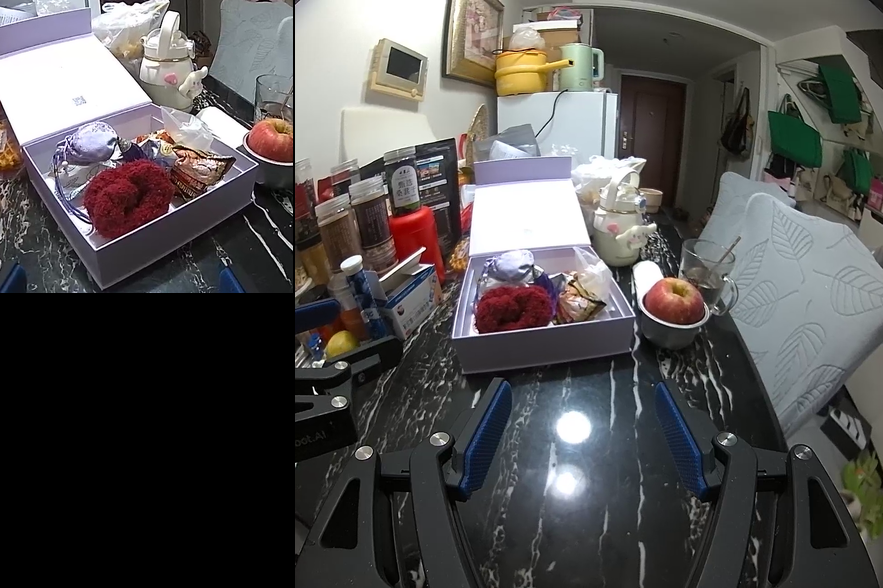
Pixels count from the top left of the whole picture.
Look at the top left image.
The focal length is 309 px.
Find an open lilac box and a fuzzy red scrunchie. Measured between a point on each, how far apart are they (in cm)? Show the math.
Open lilac box: pixel (174, 241), depth ≈ 31.6 cm
Fuzzy red scrunchie: pixel (126, 196), depth ≈ 31.3 cm
Difference in the image plane ≈ 6.9 cm
Depth difference = 31.6 − 31.3 = 0.3 cm
Distance = √(difference in the image plane² + depth difference²) = √(6.9² + 0.3²) = 6.9 cm
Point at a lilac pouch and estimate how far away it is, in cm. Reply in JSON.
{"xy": [91, 144], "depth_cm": 36.9}
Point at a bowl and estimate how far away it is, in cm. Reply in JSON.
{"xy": [279, 172], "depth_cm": 35.5}
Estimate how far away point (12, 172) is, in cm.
44.3
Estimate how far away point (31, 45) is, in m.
0.521
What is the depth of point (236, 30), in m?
0.938
